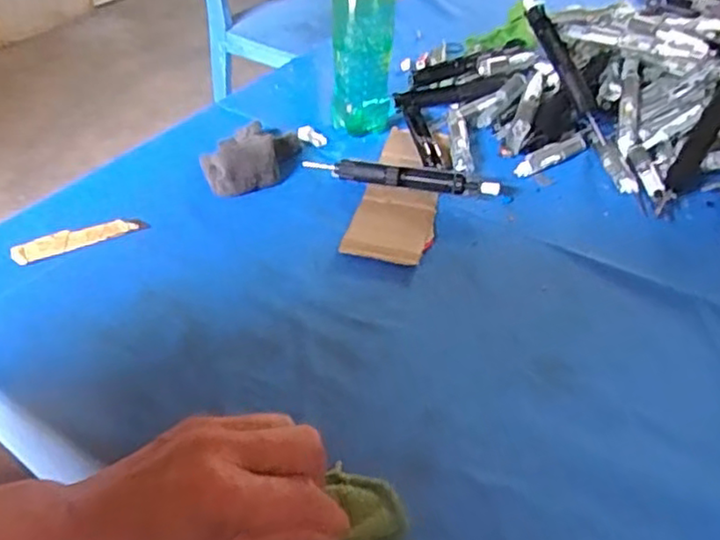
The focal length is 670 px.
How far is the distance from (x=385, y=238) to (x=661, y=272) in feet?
0.74

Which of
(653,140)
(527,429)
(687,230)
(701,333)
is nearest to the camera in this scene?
(527,429)

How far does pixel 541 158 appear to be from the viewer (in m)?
0.66

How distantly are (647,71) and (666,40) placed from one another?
0.03m

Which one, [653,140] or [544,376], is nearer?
[544,376]

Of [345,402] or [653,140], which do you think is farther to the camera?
[653,140]

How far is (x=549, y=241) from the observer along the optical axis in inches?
22.82

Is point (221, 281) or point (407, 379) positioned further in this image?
point (221, 281)

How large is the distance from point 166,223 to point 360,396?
251mm

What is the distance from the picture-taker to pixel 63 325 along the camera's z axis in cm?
48.1

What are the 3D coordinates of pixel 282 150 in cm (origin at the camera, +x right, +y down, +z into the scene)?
(-7.6, -11.7, 65.9)

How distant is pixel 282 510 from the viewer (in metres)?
0.30

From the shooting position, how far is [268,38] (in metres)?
1.48

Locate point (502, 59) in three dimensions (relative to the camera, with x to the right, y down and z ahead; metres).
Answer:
(0.167, -0.247, 0.790)

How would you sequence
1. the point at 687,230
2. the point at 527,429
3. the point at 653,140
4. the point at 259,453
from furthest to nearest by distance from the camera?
the point at 653,140
the point at 687,230
the point at 527,429
the point at 259,453

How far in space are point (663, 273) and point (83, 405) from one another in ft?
1.48

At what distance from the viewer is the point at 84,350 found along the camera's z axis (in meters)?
0.47

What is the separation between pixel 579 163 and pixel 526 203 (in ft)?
0.30

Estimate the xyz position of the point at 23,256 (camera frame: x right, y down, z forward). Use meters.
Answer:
(-0.272, -0.011, 0.534)

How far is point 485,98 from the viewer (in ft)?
2.46

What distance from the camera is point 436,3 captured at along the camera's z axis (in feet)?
3.35

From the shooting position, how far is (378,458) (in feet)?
1.35

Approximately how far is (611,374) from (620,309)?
2.85 inches
